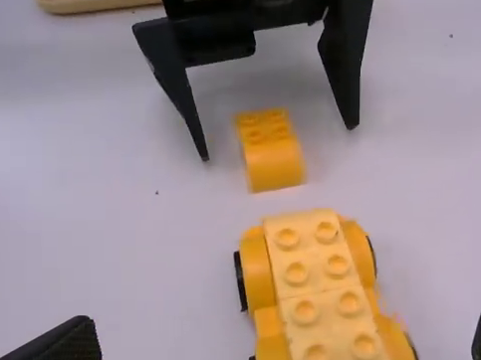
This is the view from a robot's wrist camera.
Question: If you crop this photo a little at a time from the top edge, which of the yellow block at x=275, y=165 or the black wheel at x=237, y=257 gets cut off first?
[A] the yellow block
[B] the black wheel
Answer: [A]

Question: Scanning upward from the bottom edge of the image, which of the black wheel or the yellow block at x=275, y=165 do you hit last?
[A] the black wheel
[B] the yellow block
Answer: [B]

